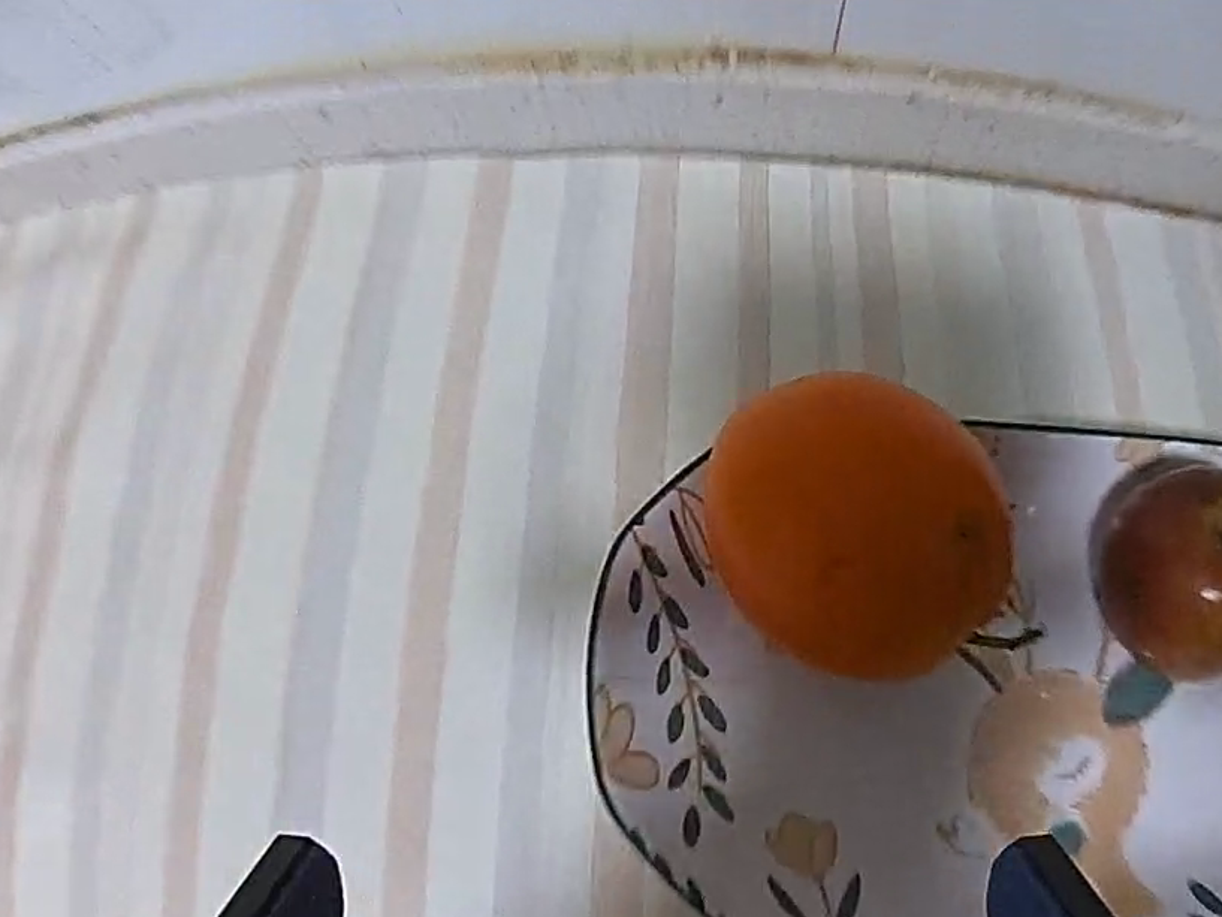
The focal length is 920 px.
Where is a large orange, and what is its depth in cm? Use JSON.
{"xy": [857, 515], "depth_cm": 20.4}
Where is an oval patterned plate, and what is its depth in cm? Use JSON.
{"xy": [832, 819], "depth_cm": 25.3}
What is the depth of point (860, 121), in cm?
30.2
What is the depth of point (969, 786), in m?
0.26
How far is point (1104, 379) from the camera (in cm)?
30.0
